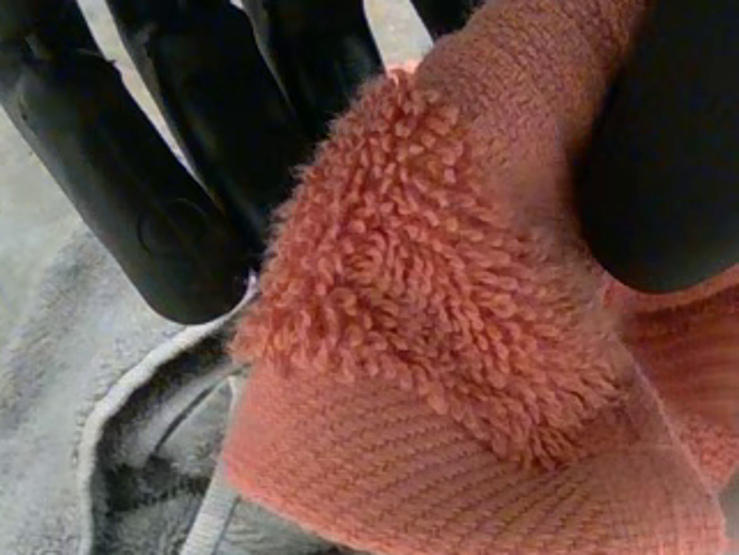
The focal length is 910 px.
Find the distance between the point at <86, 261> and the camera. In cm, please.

Roughly 33.1 centimetres.

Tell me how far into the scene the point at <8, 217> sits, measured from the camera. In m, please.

Roughly 0.551 metres.

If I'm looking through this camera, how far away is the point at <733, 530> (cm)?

Roughly 20.4 centimetres.

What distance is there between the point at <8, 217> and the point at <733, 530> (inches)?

Roughly 18.5 inches.

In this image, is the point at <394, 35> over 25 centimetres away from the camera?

Yep.

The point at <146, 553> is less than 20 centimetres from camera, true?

Nope.

